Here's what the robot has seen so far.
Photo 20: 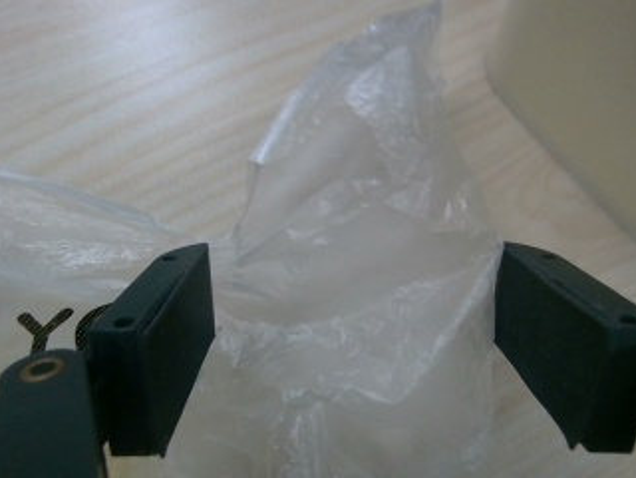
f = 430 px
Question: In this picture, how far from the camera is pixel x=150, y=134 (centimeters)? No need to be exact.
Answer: About 16cm from the camera.

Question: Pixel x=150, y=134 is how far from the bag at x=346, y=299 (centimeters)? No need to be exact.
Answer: Close to 10cm.

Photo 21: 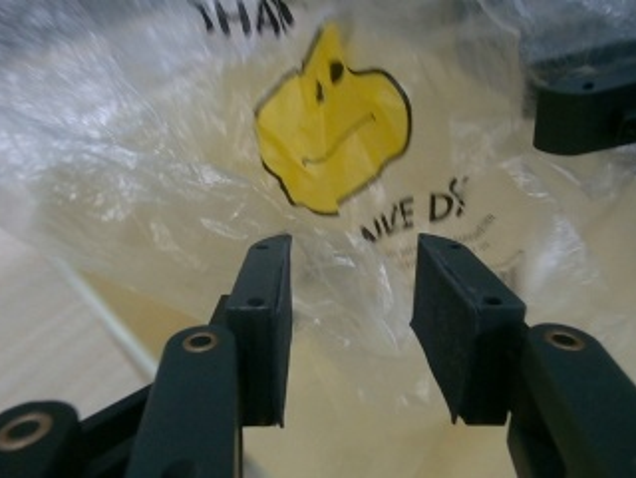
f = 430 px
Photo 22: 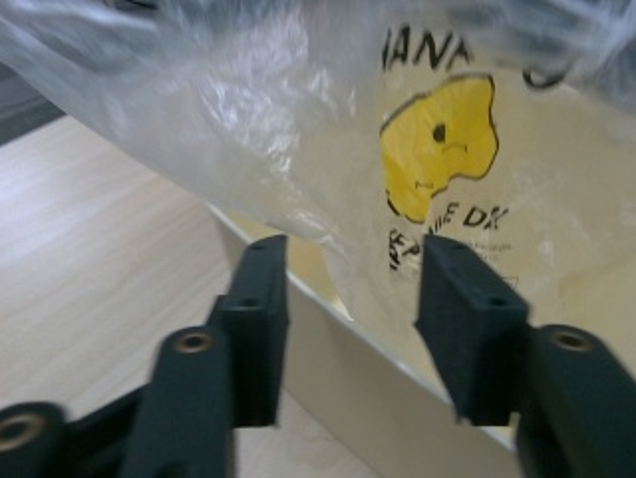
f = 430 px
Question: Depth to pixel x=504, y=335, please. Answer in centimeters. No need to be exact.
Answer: About 7cm.

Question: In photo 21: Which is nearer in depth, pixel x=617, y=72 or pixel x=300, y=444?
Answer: Pretty sure it's pixel x=617, y=72.

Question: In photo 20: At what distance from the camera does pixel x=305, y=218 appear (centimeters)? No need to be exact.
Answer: About 13cm.

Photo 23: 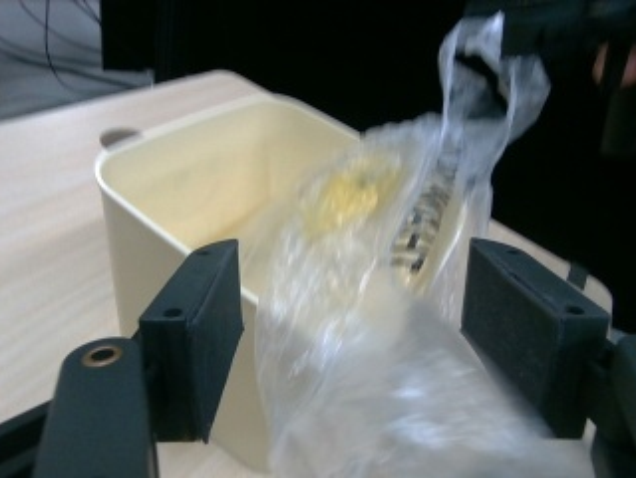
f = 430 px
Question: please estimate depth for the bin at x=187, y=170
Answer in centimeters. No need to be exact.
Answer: The depth is 26cm.

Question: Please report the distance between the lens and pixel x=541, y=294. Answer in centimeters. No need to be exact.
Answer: About 7cm.

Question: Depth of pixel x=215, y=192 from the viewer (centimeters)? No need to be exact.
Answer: 30cm or so.

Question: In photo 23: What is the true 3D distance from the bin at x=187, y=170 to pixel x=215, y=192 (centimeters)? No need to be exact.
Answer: Best guess: 4cm.

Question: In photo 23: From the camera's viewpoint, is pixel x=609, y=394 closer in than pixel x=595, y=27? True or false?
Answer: true

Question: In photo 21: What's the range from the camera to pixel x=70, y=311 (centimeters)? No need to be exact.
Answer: Approximately 24cm.

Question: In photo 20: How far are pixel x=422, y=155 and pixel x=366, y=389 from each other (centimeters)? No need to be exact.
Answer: Roughly 8cm in a straight line.

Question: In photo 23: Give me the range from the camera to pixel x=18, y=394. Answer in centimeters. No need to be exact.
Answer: Approximately 25cm.

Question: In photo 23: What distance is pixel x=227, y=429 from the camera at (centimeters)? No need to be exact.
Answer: 24cm from the camera.

